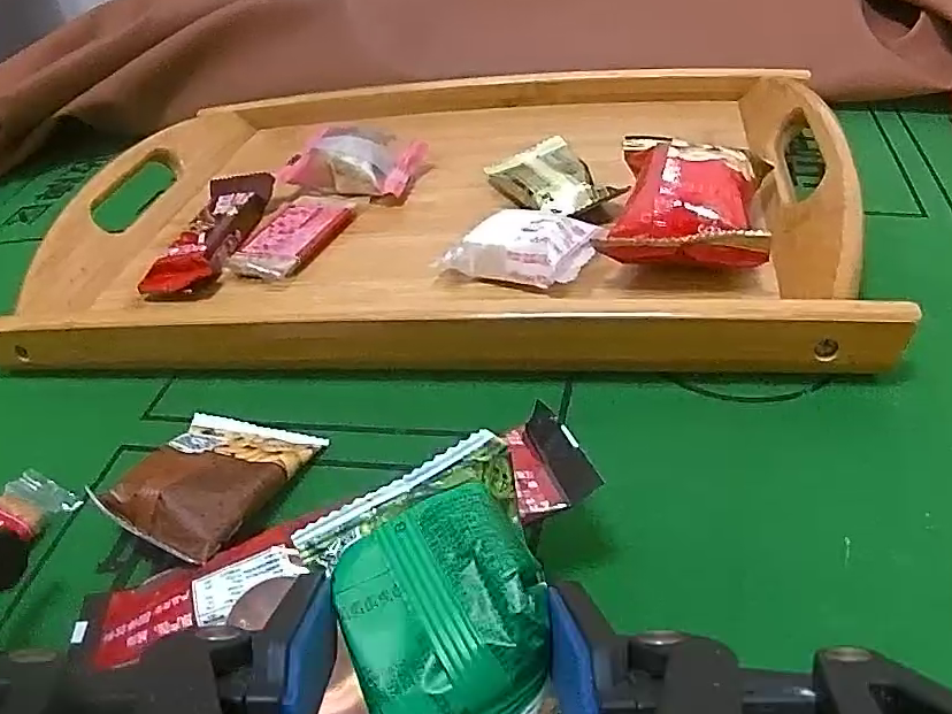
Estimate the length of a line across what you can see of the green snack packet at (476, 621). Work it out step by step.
Actual size ≈ 3.2 cm
Endpoints: (352, 658), (547, 601)
Size in the image = sqrt((547 - 352)^2 + (658 - 601)^2) = 203 px
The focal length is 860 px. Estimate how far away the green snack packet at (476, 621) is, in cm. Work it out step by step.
Depth = focal length * actual size / size in the image = 860 * 3.2 / 203 = 13.6 cm
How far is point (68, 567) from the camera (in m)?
0.26
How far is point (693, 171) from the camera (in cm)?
30.2
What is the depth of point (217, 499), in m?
0.24
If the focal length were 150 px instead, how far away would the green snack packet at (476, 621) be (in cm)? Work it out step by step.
Depth = focal length * actual size / size in the image = 150 * 3.2 / 203 = 2.4 cm
